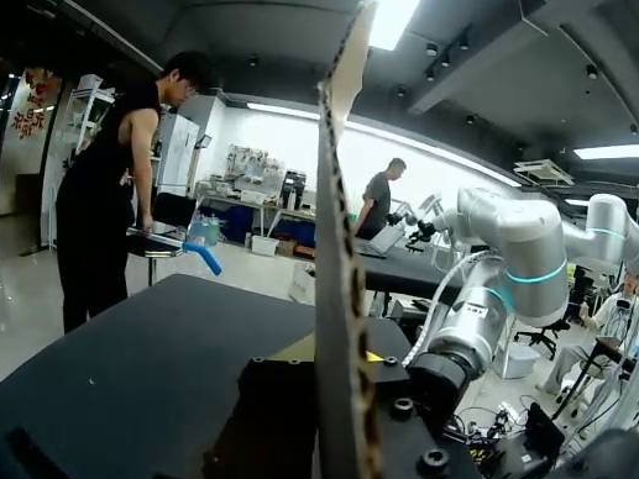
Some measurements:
How far away from the viewer does the spot at pixel x=460, y=349 sit (m)? Format: JSON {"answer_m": 0.28}
How far away from the viewer does the spot at pixel x=312, y=185 sit (m)? Format: JSON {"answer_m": 4.79}
How far away from the viewer does the spot at pixel x=193, y=36 sit (m)? Format: JSON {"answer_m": 2.81}
How far away from the viewer does the spot at pixel x=237, y=162 sit (m)? Format: JSON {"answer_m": 4.78}
How far away from the viewer does the spot at pixel x=439, y=73 sit (m)? Format: JSON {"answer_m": 2.73}
